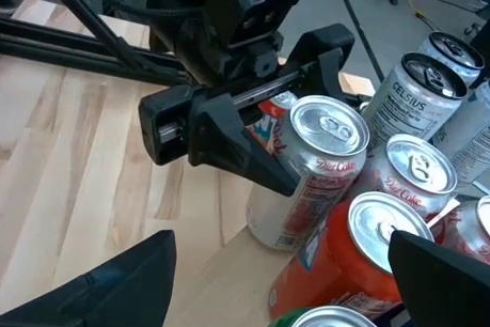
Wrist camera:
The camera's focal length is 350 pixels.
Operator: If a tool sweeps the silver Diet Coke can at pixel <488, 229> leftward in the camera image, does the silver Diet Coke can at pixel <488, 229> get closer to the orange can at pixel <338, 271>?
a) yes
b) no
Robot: a
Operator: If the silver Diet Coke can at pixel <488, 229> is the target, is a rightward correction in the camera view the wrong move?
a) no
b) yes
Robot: a
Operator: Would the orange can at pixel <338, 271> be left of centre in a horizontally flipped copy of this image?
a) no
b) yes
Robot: b
